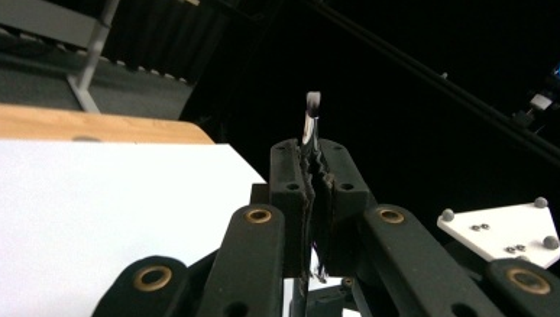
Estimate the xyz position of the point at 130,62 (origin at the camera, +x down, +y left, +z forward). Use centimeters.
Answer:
(-64.4, 100.6, 209.2)

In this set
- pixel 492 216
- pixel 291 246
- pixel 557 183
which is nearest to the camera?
pixel 291 246

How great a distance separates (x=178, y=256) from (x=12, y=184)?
16.6cm

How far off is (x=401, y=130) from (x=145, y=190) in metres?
0.921

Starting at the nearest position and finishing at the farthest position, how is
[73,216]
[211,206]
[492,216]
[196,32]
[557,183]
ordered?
[492,216]
[73,216]
[211,206]
[557,183]
[196,32]

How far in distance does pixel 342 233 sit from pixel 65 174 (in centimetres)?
34.6

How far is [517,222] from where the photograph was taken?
19.2 cm

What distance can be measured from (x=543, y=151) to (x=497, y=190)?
159 mm

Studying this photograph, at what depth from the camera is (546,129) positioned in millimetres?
906

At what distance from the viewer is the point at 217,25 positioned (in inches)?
90.59

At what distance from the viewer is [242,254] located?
0.198 feet

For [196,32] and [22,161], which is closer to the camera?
[22,161]

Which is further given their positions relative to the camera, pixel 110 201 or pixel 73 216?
pixel 110 201

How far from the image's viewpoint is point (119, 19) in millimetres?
1867

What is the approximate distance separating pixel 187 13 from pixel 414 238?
2.357 meters

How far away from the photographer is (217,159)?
1.767 ft

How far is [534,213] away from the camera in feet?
0.653

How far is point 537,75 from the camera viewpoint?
90.8 centimetres

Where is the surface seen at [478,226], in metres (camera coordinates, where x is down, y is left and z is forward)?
(0.041, -0.120, 0.191)

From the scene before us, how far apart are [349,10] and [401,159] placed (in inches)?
23.74

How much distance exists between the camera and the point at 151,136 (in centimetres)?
51.5

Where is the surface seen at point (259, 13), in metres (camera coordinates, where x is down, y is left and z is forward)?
(-0.619, 0.088, 1.336)

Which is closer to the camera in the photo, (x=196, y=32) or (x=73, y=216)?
(x=73, y=216)
